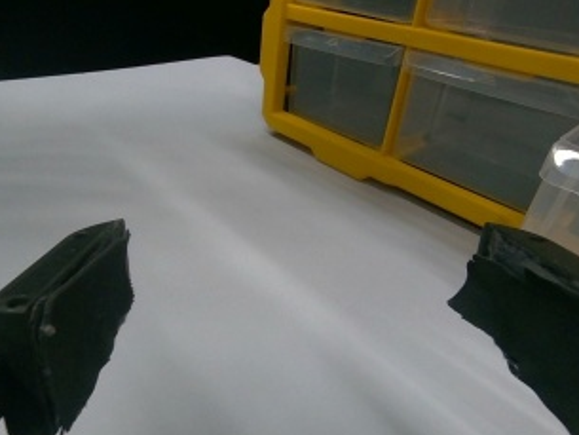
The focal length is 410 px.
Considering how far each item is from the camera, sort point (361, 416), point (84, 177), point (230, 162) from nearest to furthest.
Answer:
point (361, 416) → point (84, 177) → point (230, 162)

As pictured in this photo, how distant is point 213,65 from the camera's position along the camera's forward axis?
0.63 meters

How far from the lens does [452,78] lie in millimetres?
272

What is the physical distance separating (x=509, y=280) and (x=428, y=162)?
0.24 m

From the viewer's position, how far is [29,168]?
31.9 centimetres

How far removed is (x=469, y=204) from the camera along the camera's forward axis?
0.960 feet

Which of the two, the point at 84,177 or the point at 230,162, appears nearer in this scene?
the point at 84,177

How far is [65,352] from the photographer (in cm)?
6.6

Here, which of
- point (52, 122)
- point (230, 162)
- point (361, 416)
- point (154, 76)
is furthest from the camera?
point (154, 76)

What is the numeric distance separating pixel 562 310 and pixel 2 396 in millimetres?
94

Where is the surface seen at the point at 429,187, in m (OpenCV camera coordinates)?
(0.102, -0.022, 0.310)

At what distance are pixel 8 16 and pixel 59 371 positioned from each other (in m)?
0.61

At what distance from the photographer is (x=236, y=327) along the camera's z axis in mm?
204

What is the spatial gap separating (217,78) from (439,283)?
1.449ft

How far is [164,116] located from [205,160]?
0.12 m

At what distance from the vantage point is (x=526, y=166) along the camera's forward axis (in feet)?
0.88

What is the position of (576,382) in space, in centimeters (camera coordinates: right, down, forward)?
(4.8, 2.8, 7.3)

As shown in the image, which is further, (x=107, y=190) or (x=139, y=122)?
(x=139, y=122)

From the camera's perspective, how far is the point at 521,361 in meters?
0.09

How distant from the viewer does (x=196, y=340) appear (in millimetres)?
194

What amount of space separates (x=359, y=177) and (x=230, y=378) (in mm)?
215

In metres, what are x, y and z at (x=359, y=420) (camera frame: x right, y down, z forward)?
(0.028, 0.083, 0.170)

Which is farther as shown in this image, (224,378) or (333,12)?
(333,12)
